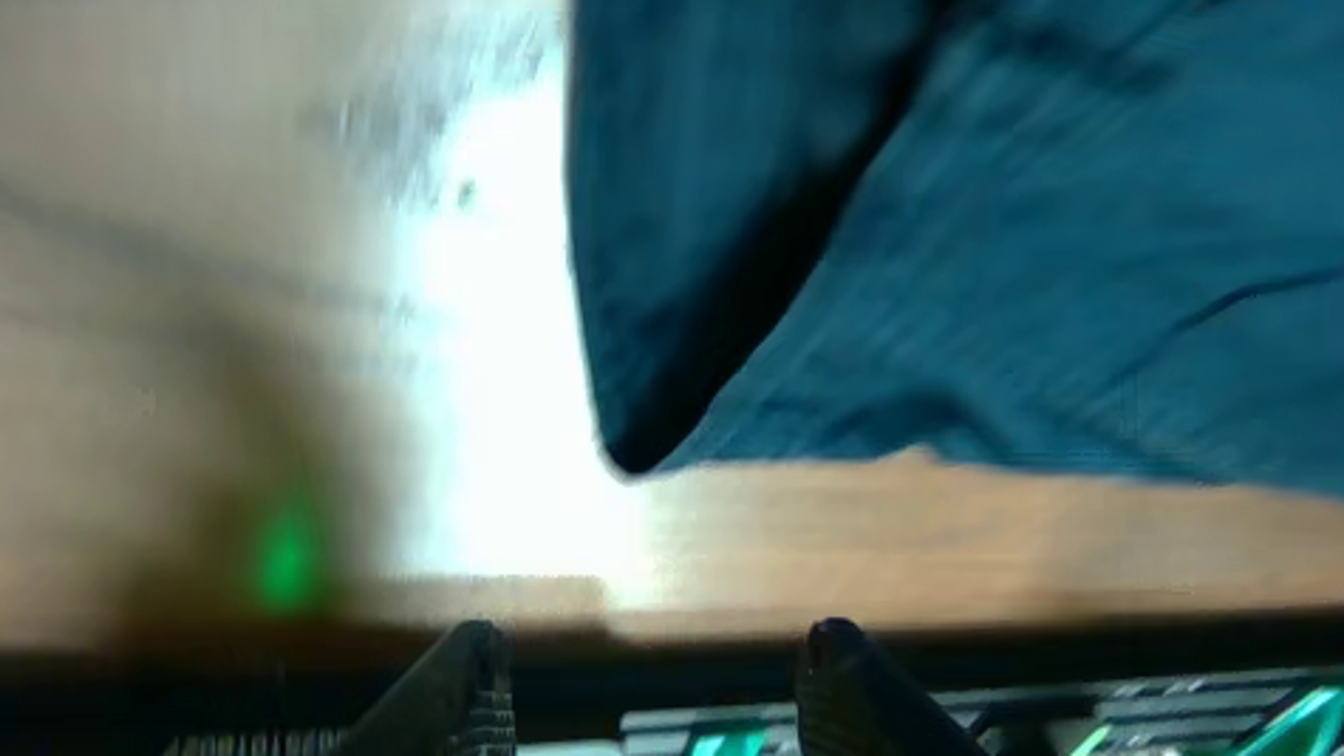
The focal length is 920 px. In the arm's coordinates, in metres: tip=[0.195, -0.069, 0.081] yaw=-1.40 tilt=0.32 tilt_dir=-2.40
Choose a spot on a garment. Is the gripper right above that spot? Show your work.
Garment: pixel (1062, 126)
Spot straight below the gripper: (565, 188)
Offset right in the image: about 0.087 m
Offset up in the image: about 0.011 m
Image right, in the arm's axes = (cos(yaw), sin(yaw)) = (cos(-1.40), sin(-1.40)) = (0.170, -0.985)
Image up, in the arm's axes = (-sin(yaw), cos(yaw)) = (0.985, 0.170)
Move = offset right * image right + offset up * image up = 0.087 * (0.170, -0.985) + 0.011 * (0.985, 0.170) = (0.026, -0.084) m
Target = tip + move = (0.195, -0.069) + (0.026, -0.084) = (0.221, -0.153) m
Length of the move = sqrt(0.026^2 + (-0.084)^2) = 0.088 m
Lined up (within 0.02 m)? 0.088 >= 0.02, so no
